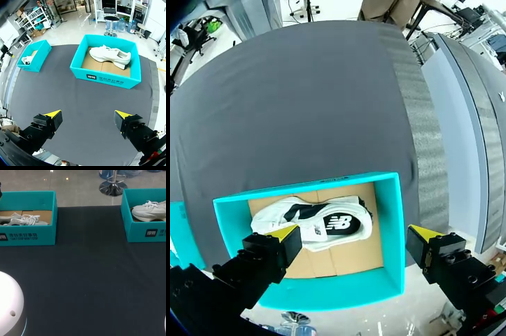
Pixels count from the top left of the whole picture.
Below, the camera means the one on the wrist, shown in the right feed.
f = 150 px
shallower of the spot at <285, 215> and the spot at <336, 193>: the spot at <285, 215>
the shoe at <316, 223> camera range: 267 mm
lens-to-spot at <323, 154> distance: 370 mm
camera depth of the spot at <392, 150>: 377 mm
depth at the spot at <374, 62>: 386 mm
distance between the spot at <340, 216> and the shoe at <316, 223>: 66 mm
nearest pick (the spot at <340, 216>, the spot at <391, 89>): the spot at <340, 216>
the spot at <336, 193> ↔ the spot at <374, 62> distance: 428 mm
